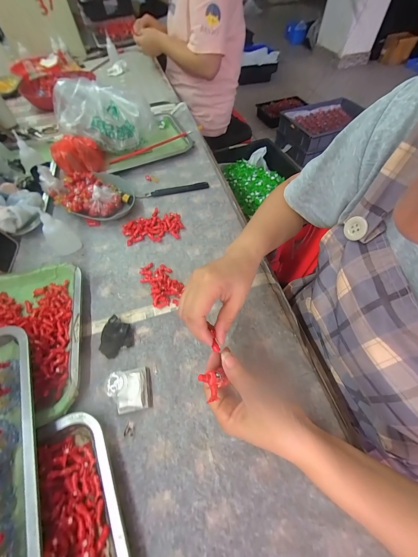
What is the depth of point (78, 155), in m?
0.500
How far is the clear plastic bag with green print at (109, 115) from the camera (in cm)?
56.9
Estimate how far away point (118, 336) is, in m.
0.338
